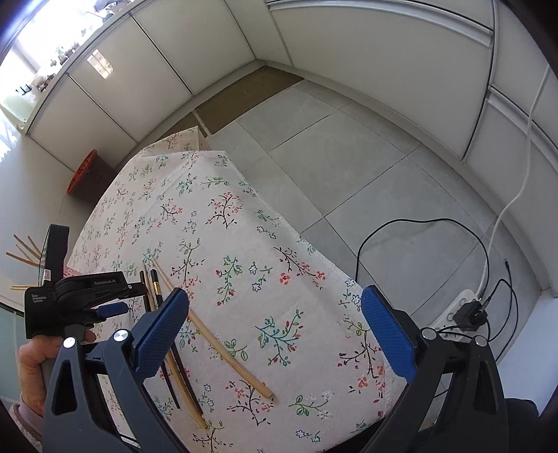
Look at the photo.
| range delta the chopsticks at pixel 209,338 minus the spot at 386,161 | -30 centimetres |
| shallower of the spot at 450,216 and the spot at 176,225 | The spot at 176,225 |
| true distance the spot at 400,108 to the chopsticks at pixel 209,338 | 63 centimetres |
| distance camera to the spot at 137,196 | 37 centimetres |
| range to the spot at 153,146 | 46 centimetres |
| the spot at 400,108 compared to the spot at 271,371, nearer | The spot at 271,371 |
